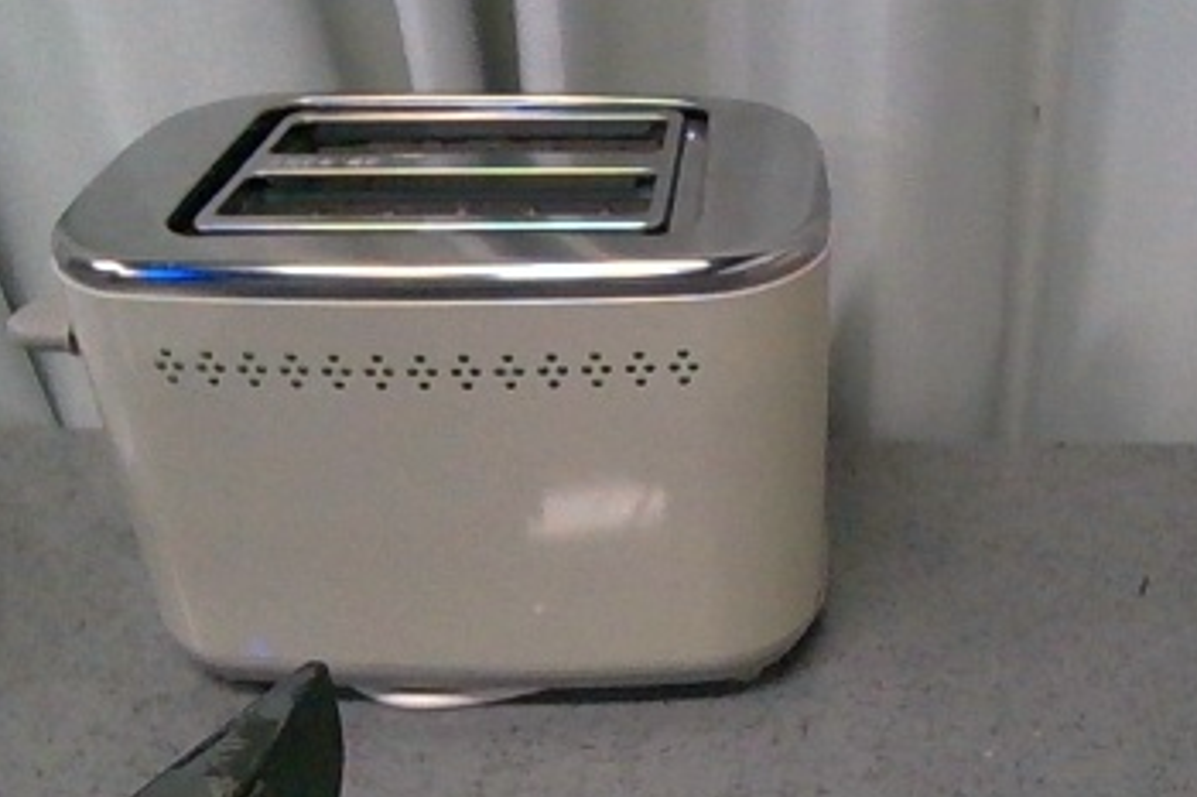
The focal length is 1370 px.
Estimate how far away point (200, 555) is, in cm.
45.9
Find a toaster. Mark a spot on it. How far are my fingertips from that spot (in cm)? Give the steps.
Where the fingertips would meet: pixel (868, 702), depth ≈ 10.0 cm
Toaster: pixel (470, 398), depth ≈ 42.1 cm
Forward = object depth - fingertip depth = 42.1 - 10.0 = 32.1 cm
Right of the fingertips ≈ -9.8 cm
Down from the fingertips ≈ -2.2 cm
Distance = √(forward² + right² + down²) = √(32.1² + (-9.8)² + (-2.2)²) = 33.6 cm
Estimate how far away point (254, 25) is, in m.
0.561
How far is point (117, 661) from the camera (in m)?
0.520
